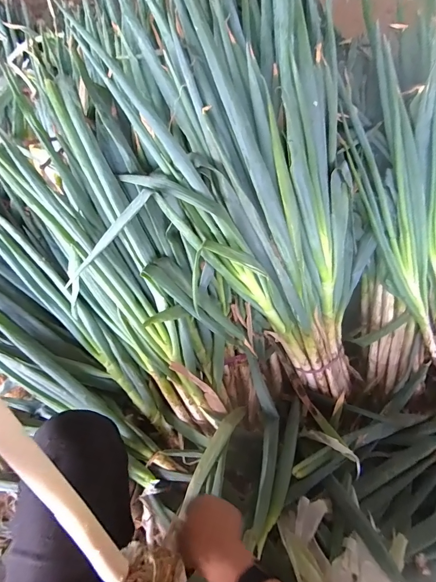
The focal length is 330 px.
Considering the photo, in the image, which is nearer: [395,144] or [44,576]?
[44,576]

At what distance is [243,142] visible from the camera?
0.545 m

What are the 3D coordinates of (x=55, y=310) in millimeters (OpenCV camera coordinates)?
(-396, 47, 839)

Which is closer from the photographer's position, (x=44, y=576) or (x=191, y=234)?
(x=44, y=576)

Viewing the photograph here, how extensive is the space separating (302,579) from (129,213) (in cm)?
66.0

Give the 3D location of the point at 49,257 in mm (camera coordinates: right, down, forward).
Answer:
(-411, -82, 845)

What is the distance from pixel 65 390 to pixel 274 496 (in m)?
0.494

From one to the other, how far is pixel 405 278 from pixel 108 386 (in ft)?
2.565

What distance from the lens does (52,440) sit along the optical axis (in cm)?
39.3

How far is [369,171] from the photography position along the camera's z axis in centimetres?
74.2

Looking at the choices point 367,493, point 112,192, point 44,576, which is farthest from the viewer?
point 367,493

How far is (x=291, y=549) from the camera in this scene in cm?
56.5

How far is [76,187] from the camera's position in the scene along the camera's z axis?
0.624m

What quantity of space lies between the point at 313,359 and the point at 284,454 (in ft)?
0.720

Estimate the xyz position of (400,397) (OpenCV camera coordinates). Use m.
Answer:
(0.473, 0.276, 0.839)

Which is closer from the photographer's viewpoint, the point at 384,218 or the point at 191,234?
the point at 191,234

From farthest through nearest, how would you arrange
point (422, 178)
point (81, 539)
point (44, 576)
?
1. point (422, 178)
2. point (44, 576)
3. point (81, 539)

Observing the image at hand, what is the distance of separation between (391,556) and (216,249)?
0.622m

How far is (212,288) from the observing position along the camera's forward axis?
0.707m

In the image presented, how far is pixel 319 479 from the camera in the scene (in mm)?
664

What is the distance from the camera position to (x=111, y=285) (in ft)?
2.125

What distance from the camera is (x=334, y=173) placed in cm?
63.1

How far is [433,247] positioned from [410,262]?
0.067 metres
